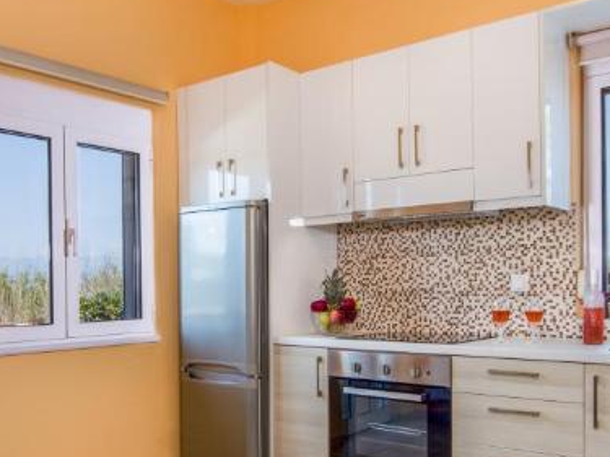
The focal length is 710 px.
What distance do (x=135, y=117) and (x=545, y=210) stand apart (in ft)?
7.19

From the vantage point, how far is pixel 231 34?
4.67 m

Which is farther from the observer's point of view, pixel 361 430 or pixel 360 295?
pixel 360 295

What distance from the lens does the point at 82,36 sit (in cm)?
364

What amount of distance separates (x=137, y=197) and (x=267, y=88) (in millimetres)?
930

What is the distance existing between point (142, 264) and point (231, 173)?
28.0 inches

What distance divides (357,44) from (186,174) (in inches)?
48.9

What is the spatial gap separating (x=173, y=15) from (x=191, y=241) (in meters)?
1.35

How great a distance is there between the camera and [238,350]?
363 cm

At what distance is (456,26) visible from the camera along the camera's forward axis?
3873 mm

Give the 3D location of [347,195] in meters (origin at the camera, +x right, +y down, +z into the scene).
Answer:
(0.21, -0.15, 3.79)

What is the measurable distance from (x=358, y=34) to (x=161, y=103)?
120 centimetres

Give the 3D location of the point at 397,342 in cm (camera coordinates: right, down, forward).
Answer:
(44, 57, 344)

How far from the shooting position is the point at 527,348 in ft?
10.0

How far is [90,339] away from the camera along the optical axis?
349 centimetres

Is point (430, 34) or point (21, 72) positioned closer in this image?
point (21, 72)

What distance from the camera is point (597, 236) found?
139 inches

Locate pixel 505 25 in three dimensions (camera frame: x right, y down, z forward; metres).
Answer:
(0.88, -0.89, 3.35)

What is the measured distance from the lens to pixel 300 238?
3.96 meters

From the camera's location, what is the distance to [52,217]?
11.4 feet

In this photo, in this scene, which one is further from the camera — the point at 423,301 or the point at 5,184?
the point at 423,301
